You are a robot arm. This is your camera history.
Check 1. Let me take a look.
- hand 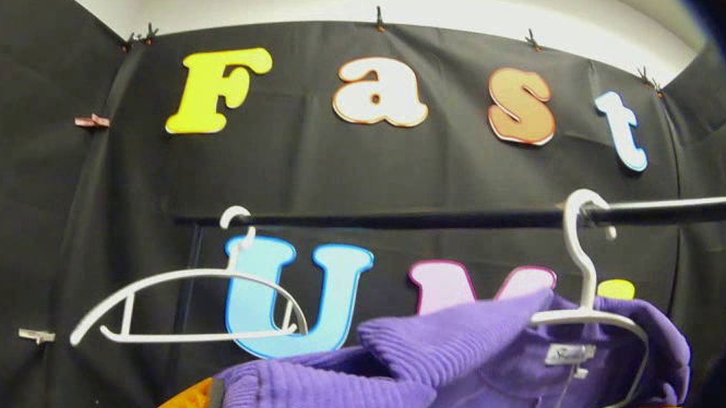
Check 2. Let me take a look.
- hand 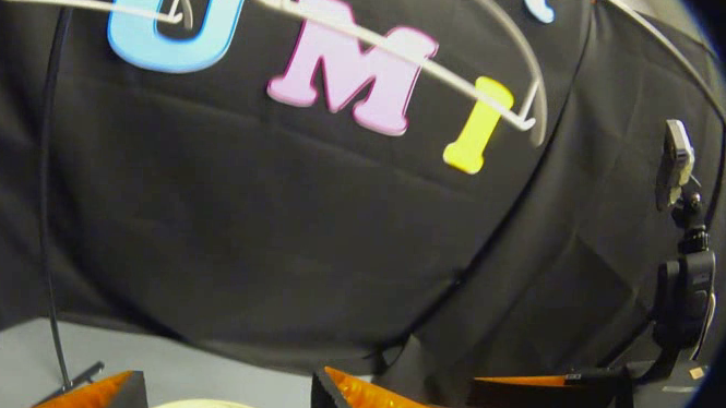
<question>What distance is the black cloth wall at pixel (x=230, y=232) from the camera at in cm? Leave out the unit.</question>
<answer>80.2</answer>
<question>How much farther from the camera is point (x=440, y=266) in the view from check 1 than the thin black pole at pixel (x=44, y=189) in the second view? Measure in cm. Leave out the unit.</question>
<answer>31.9</answer>
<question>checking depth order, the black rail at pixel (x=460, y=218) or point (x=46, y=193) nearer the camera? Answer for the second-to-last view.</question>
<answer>black rail at pixel (x=460, y=218)</answer>
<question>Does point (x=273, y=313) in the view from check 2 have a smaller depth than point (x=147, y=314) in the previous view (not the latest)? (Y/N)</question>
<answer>N</answer>
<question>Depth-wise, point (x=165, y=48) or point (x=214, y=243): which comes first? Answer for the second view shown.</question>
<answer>point (x=165, y=48)</answer>
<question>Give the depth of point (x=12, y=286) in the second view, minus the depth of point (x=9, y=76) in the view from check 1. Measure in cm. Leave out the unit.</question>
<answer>14.9</answer>
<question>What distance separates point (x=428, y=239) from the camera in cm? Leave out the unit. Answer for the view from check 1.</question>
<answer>72.5</answer>
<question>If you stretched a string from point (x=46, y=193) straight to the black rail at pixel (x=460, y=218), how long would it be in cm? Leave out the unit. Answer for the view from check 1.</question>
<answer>93.6</answer>
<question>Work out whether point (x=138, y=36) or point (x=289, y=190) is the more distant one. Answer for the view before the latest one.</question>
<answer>point (x=138, y=36)</answer>
